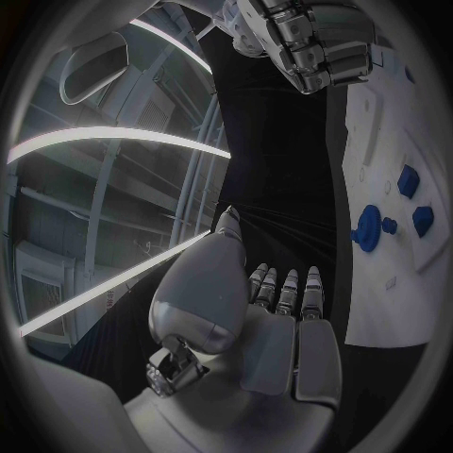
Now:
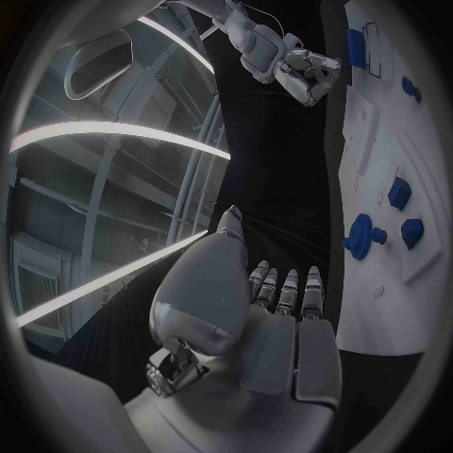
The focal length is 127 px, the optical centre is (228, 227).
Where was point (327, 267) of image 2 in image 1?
[332, 263]
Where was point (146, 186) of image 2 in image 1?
[147, 189]
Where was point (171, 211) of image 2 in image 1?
[173, 213]
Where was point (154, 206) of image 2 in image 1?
[156, 208]
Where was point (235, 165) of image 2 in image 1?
[236, 164]
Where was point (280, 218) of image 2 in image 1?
[283, 215]
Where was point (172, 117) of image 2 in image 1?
[171, 119]
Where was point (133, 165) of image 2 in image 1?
[134, 169]
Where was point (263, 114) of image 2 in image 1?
[263, 111]
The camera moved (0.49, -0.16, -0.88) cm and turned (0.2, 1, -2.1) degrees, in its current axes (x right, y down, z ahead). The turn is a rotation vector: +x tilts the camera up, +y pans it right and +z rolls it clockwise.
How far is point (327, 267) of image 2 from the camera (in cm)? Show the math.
Match in image 1: (332, 263)
Lens distortion: too large to triangulate
Depth by eye: about 65.4 cm
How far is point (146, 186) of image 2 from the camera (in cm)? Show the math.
Match in image 1: (147, 189)
Lens distortion: too large to triangulate
Depth by eye: about 188.2 cm
